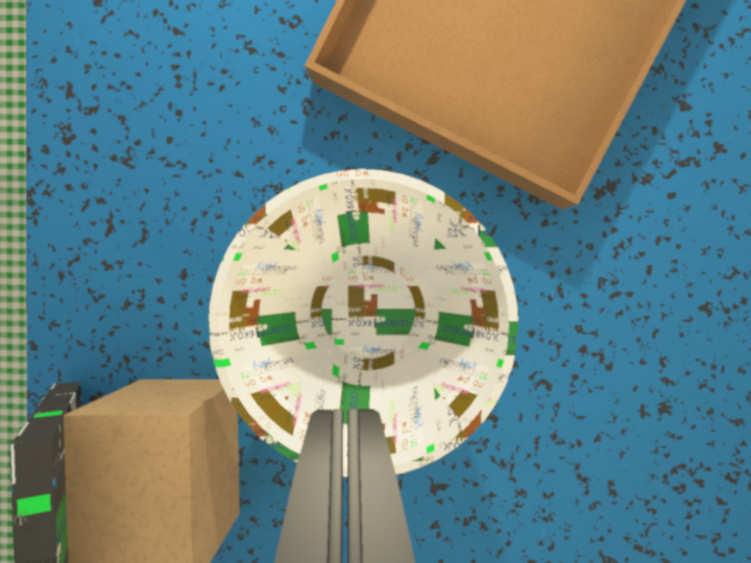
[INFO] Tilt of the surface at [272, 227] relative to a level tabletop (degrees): 63
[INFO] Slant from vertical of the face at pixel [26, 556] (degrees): 62
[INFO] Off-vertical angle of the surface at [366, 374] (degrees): 34
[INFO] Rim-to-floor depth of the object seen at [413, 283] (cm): 7.4
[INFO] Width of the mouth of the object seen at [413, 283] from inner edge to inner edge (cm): 15.6
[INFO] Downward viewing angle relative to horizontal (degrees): 87
